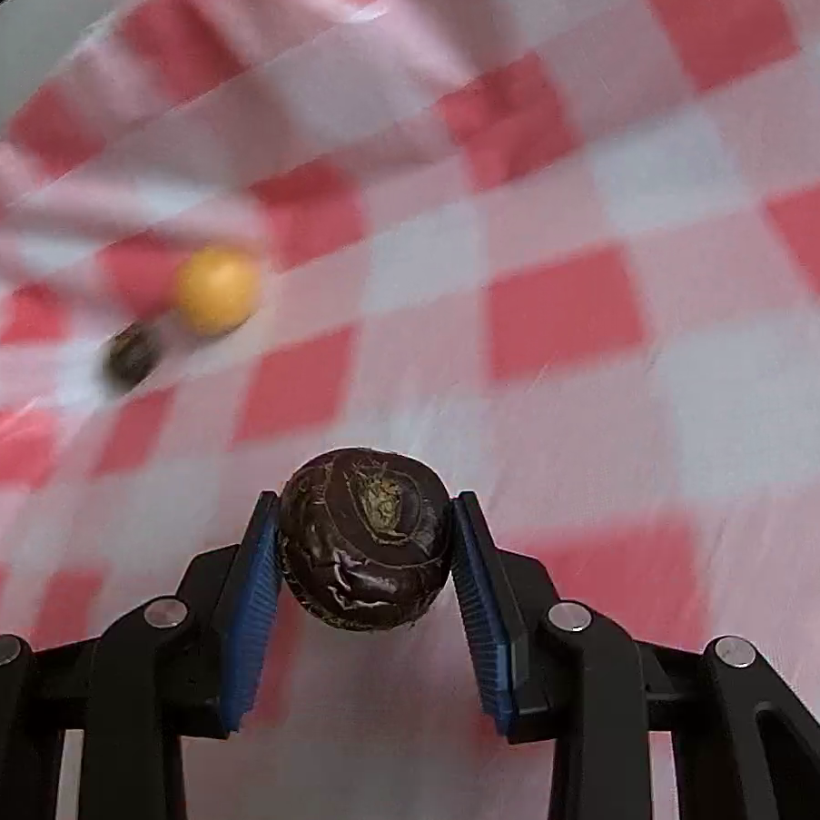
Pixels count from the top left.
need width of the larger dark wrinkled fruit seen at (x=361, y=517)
3.3 cm
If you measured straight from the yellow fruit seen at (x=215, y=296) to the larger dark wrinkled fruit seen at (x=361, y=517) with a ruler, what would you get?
19.3 cm
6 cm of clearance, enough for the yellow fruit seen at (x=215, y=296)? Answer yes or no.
yes
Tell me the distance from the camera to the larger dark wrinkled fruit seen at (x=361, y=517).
10.5 cm
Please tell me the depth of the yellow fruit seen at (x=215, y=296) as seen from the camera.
27.1 cm
